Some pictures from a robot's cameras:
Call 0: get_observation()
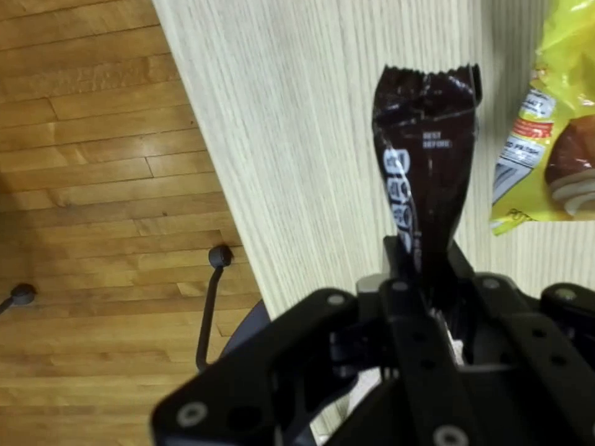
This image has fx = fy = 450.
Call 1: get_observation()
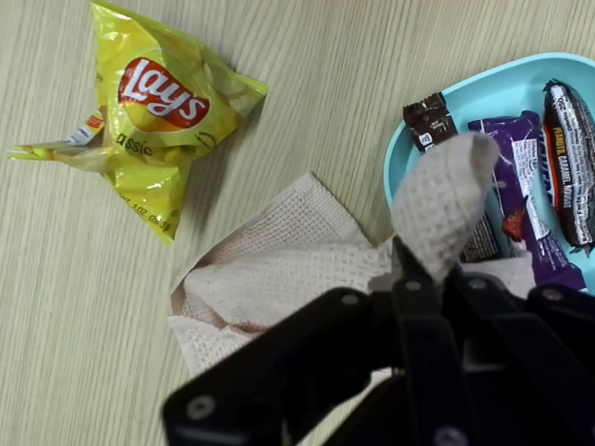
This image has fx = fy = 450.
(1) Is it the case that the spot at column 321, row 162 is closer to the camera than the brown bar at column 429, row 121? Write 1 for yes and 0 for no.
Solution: 0
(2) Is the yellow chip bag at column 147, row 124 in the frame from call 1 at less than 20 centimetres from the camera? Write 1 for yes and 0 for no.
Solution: 0
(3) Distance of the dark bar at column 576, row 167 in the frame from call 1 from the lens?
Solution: 31.2 centimetres from the camera.
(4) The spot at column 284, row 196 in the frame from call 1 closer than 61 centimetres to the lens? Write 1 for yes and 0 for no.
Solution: 1
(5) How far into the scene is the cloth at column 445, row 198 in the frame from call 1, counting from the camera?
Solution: Close to 14.5 centimetres.
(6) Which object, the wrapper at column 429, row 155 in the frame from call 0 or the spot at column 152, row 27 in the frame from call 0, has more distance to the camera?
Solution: The spot at column 152, row 27 in the frame from call 0 is more distant.
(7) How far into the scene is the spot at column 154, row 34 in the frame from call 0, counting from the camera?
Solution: Depth: 106.6 centimetres.
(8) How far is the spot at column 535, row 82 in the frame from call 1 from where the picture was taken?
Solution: 32.8 centimetres from the camera.
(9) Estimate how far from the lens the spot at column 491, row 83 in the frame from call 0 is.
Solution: Maybe 24.3 centimetres.
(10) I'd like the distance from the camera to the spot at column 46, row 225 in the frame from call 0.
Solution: The depth is 143.5 centimetres.
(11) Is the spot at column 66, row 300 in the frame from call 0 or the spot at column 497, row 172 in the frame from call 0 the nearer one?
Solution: The spot at column 497, row 172 in the frame from call 0 is the nearer one.
